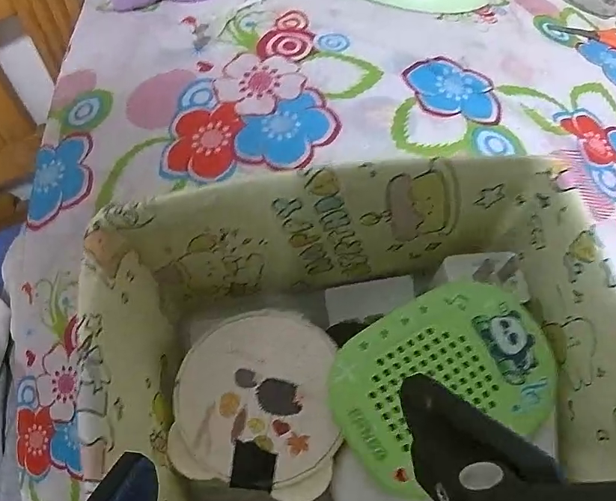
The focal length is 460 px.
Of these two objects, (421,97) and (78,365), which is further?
(421,97)

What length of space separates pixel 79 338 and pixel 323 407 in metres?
0.097

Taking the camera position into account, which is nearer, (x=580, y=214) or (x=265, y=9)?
(x=580, y=214)

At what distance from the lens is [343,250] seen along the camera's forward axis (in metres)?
0.206

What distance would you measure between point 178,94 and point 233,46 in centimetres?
7.0

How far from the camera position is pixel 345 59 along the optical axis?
0.350m

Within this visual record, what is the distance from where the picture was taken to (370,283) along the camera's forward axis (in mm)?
224

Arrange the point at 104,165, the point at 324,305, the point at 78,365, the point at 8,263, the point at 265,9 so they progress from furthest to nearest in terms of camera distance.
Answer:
the point at 8,263, the point at 265,9, the point at 104,165, the point at 324,305, the point at 78,365

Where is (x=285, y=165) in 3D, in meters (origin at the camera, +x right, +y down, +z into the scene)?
(-0.015, -0.056, 0.297)

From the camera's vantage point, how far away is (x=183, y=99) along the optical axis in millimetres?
331

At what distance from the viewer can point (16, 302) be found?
0.253 m

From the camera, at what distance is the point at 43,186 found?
29.7cm

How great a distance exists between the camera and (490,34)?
38.0 centimetres

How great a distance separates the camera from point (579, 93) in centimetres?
34.5

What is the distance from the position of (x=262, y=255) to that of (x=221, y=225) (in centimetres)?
2.8

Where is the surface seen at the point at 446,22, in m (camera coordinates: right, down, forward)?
(0.125, -0.221, 0.385)

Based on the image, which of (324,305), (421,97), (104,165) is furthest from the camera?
(421,97)

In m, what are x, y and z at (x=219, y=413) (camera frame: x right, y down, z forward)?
(-0.036, 0.065, 0.175)

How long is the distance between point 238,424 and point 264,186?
93mm

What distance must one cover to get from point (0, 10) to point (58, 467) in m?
0.488

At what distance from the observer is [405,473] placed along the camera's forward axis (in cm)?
15.0

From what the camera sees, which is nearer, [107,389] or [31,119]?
[107,389]

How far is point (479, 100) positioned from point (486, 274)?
19.2 centimetres
